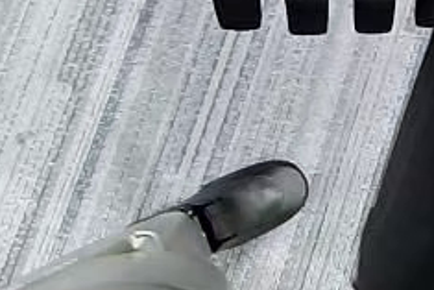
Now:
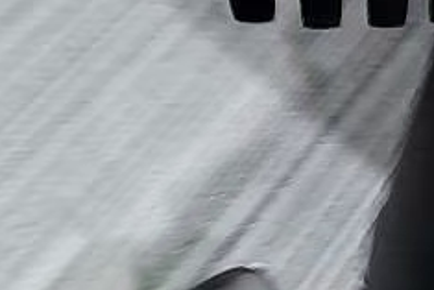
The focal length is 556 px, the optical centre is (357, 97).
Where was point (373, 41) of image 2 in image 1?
out of view
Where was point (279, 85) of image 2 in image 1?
out of view
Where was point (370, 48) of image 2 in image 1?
out of view
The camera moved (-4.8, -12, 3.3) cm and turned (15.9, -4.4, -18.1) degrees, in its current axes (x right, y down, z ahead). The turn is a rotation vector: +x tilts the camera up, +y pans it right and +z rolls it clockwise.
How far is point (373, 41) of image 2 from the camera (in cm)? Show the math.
Match in image 1: out of view, so can't triangulate
Estimated depth ≈ 65.6 cm
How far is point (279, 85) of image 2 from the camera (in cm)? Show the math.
Match in image 1: out of view, so can't triangulate
Estimated depth ≈ 62.1 cm
